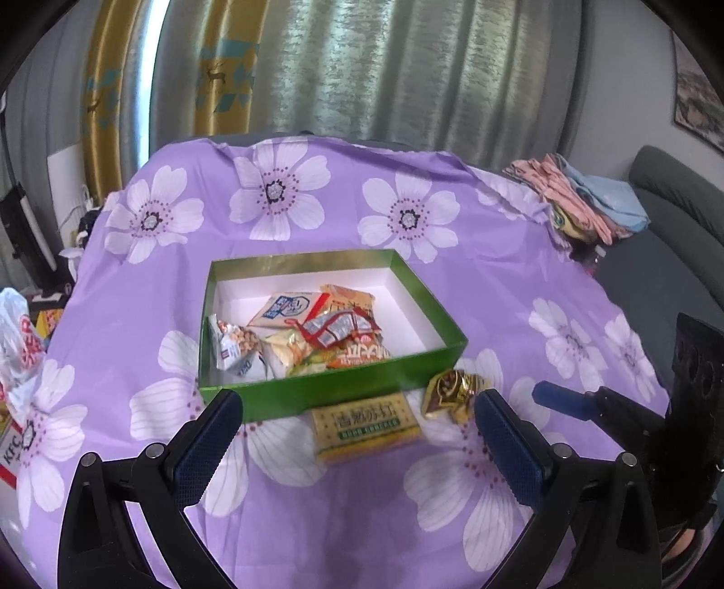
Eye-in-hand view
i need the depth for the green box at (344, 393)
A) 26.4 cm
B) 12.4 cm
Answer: A) 26.4 cm
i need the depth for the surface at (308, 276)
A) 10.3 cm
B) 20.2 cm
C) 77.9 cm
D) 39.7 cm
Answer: D) 39.7 cm
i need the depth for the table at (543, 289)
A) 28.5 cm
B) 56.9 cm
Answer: B) 56.9 cm
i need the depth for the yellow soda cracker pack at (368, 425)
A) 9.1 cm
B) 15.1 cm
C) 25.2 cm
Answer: C) 25.2 cm
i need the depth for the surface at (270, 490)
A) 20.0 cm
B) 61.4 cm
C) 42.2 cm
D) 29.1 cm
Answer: A) 20.0 cm
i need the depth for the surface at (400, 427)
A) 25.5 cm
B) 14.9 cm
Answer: A) 25.5 cm
